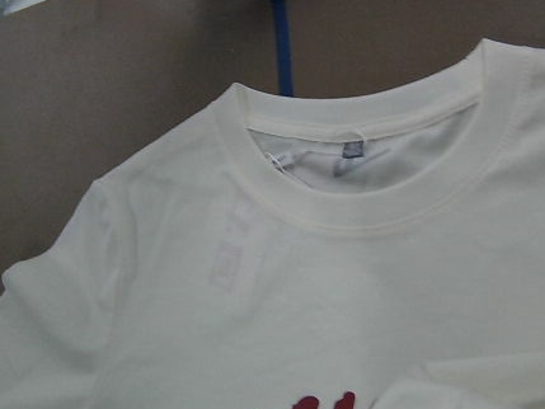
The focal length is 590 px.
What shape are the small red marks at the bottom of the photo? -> They look like hearts.
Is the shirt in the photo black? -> No, it's white.
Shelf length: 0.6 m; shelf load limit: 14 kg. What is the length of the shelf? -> The shelf is 0.6 m long.
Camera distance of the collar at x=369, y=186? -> around 35.3 cm
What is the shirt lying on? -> A brown surface.
